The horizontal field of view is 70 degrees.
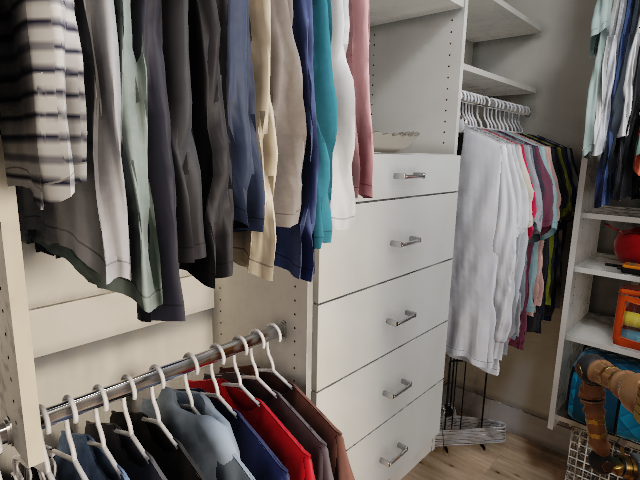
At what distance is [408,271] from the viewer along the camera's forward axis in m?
1.243

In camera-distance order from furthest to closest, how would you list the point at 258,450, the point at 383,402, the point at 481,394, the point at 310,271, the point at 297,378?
the point at 481,394 → the point at 383,402 → the point at 297,378 → the point at 258,450 → the point at 310,271

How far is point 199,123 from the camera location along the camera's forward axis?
1.899 ft

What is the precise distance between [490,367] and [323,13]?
1214mm

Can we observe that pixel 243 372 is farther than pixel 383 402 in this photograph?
No

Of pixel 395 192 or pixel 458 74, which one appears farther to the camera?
pixel 458 74

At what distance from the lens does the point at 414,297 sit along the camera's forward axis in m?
1.289

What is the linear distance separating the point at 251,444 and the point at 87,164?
59.7 centimetres

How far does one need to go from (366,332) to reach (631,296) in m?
1.051

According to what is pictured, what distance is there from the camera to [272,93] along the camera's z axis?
659 millimetres

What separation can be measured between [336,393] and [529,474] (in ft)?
4.576

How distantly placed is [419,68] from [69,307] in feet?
3.854

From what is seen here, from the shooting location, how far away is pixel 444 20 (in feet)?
4.432

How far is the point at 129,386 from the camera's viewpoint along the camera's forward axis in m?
0.771

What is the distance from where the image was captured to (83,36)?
486 millimetres

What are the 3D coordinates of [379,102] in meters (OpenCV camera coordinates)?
(0.201, -0.465, 1.538)

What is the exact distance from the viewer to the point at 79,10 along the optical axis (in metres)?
0.478

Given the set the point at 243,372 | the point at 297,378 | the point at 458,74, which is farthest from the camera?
the point at 458,74

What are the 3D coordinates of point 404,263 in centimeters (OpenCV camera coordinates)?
(22.7, 6.3, 122.1)

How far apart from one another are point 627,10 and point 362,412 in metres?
1.407

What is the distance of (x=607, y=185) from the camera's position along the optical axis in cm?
146.4

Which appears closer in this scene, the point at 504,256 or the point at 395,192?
the point at 395,192

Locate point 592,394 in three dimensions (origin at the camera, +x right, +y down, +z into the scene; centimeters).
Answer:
(82.8, 47.0, 138.3)
